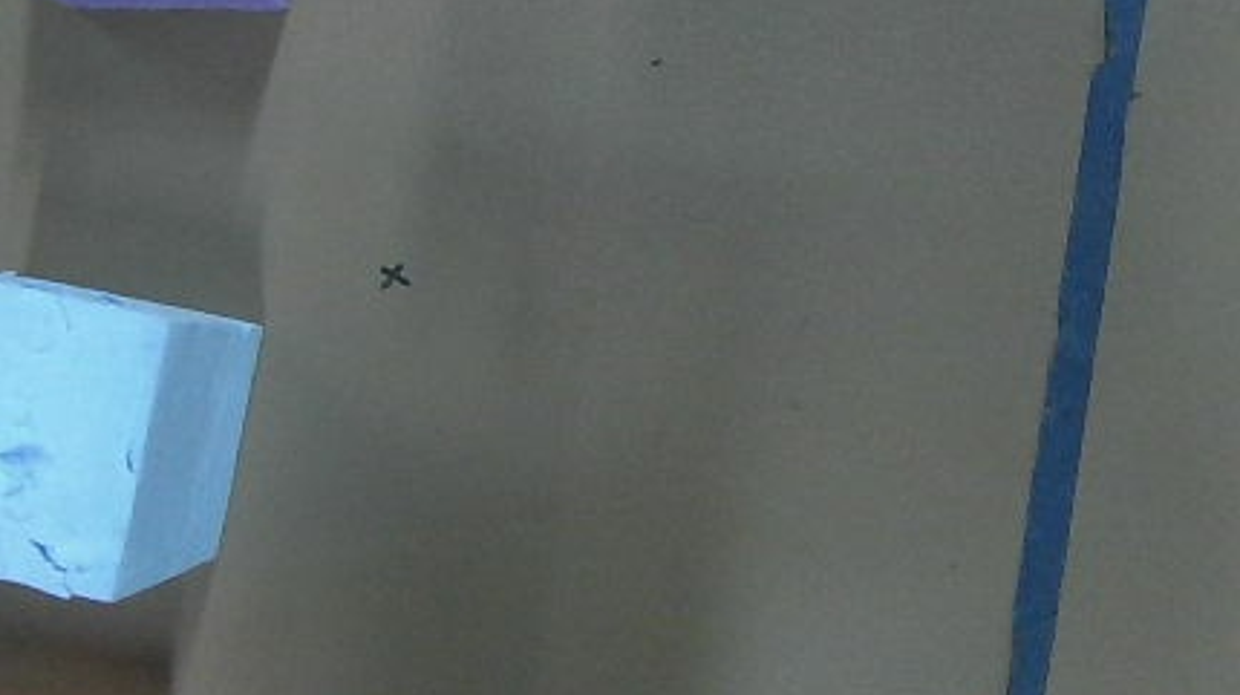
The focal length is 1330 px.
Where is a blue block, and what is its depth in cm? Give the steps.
Pixel: (67, 419)
Opposite edges: (30, 583), (92, 292)
Span in the image = √((92 − 30)² + (583 − 292)²) = 298 px
Real span ≈ 6.2 cm
Distance from the camera = focal length × real span ÷ span in the image = 1330 × 6.2 ÷ 298 = 27.7 cm
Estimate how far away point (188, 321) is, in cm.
29.4
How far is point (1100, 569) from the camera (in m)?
0.314
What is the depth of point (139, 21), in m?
0.351
